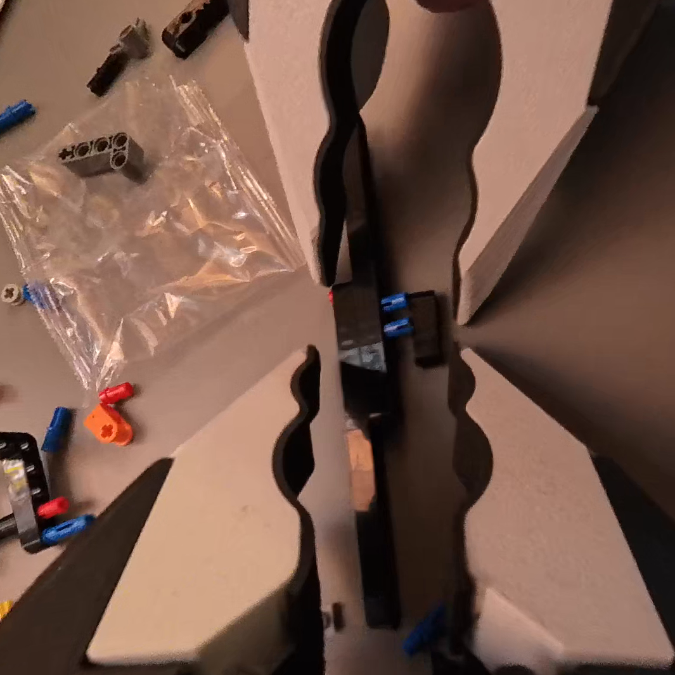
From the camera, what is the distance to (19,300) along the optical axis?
0.206 metres

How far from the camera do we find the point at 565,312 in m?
0.148

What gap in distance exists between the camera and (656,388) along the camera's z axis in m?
0.134

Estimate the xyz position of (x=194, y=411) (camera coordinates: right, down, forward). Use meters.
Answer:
(-0.046, 0.026, 0.173)

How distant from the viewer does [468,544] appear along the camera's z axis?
0.232 feet

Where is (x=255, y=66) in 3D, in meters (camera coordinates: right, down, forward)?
(-0.018, -0.062, 0.133)

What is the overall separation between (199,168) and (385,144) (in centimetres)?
6.9

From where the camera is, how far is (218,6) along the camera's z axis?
217 millimetres

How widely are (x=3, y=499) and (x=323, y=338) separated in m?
0.126

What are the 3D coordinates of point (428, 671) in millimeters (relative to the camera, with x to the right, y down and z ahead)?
(26, 93, 128)

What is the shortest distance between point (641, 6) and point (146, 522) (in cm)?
12.4

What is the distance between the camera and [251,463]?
91mm

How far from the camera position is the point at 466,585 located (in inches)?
2.58

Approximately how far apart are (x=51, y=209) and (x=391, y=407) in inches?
6.14

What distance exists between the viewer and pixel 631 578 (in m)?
0.063

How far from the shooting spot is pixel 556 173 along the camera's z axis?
120 mm
